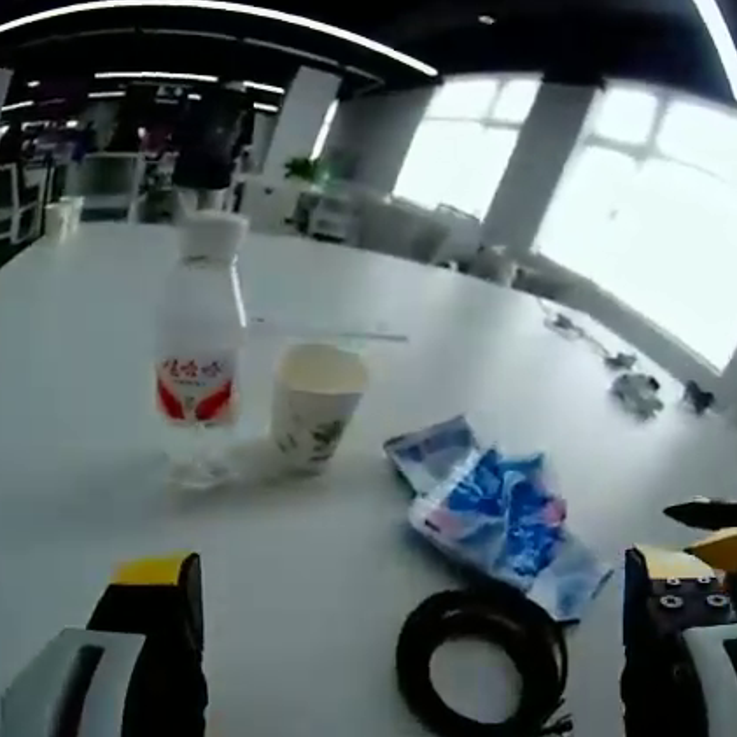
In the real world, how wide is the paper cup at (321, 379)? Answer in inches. 2.2 in
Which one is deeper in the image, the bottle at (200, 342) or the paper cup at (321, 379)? the paper cup
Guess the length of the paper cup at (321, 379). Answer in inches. 3.8 in
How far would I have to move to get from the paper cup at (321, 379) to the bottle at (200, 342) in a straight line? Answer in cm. 12.0 cm
